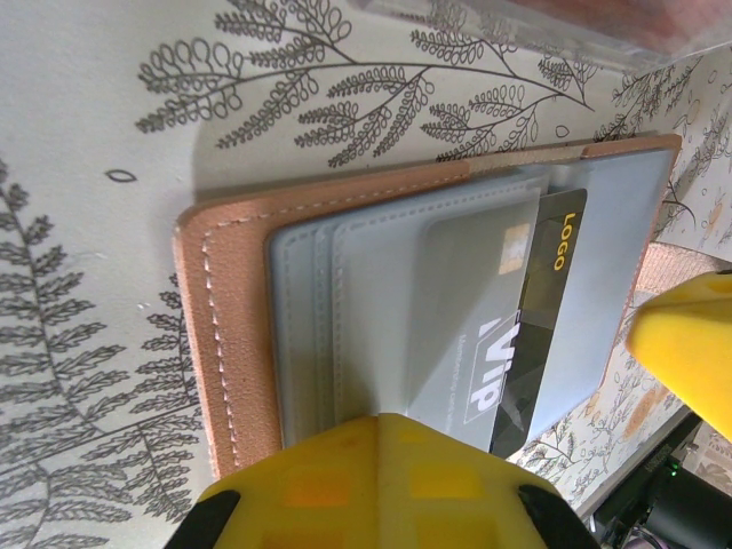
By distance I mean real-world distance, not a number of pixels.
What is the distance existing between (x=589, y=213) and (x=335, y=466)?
93 mm

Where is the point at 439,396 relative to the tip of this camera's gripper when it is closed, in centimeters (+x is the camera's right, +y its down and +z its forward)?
(1.5, -0.6, 1.0)

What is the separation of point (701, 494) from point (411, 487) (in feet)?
1.333

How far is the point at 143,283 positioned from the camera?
2.48 inches

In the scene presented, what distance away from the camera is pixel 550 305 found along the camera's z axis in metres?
0.123

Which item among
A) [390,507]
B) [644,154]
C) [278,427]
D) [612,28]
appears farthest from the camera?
[644,154]

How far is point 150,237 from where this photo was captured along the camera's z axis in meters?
0.061

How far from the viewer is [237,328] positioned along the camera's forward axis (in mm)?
69

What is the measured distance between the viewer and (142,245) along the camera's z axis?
61 mm

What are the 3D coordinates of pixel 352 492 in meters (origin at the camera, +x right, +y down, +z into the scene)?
(-0.002, 0.031, 0.063)

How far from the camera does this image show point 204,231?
0.061 meters

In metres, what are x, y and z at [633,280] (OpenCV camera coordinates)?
(0.095, 0.002, 0.160)

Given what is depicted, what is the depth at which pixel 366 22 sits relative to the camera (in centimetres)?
6.9

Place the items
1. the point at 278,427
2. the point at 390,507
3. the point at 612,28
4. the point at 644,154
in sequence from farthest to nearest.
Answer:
the point at 644,154 → the point at 612,28 → the point at 278,427 → the point at 390,507

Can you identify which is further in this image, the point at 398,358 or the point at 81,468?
the point at 398,358

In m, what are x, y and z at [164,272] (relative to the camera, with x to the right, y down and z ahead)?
(-0.030, 0.000, 0.064)

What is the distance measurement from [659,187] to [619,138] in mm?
27

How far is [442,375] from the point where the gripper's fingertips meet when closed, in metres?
0.020

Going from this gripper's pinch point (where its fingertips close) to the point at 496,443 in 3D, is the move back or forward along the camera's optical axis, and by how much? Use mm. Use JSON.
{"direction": "forward", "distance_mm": 40}

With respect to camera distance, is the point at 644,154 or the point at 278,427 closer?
the point at 278,427

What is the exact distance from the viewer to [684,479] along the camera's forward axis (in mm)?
364

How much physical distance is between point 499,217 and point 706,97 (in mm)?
131

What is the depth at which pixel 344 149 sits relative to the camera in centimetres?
7.5

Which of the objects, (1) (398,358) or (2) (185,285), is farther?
(1) (398,358)

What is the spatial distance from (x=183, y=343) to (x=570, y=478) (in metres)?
0.247

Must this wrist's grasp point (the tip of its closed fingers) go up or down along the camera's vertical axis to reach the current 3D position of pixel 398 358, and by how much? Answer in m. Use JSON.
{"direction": "up", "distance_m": 0.018}

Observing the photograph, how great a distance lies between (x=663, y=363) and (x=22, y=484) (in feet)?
0.462
